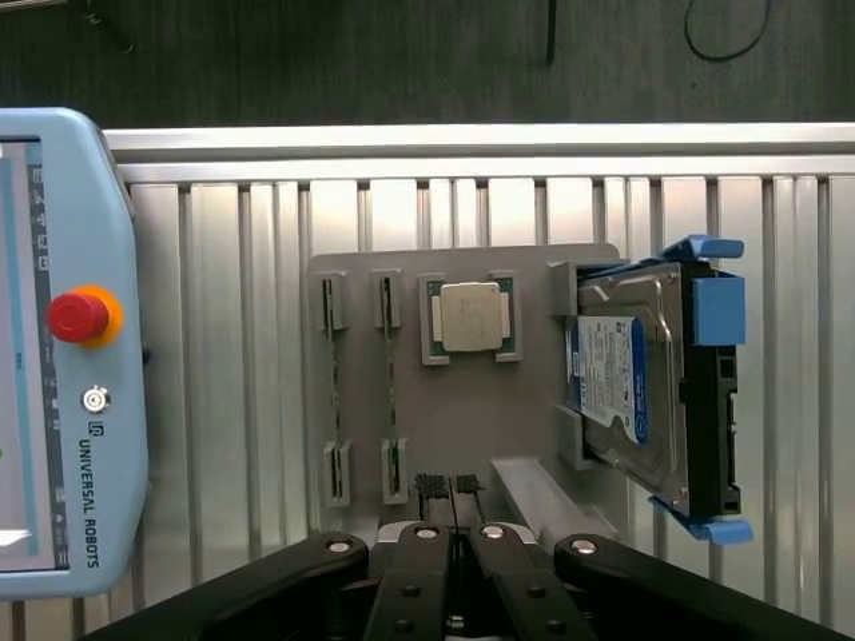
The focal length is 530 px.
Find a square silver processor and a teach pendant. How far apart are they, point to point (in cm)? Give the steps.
Square silver processor: pixel (469, 317), depth ~ 33.4 cm
Teach pendant: pixel (55, 347), depth ~ 31.4 cm
Gap in the image plane ~ 25.2 cm
Depth gap = 33.4 - 31.4 = 2.0 cm
Total distance = sqrt(gap in the image plane**2 + depth gap**2) = sqrt(25.2**2 + 2.0**2) = 25.3 cm
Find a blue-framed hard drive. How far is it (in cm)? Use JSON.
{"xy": [641, 381], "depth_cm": 23.7}
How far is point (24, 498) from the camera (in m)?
0.321
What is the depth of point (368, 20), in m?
1.182
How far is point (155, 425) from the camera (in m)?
0.352
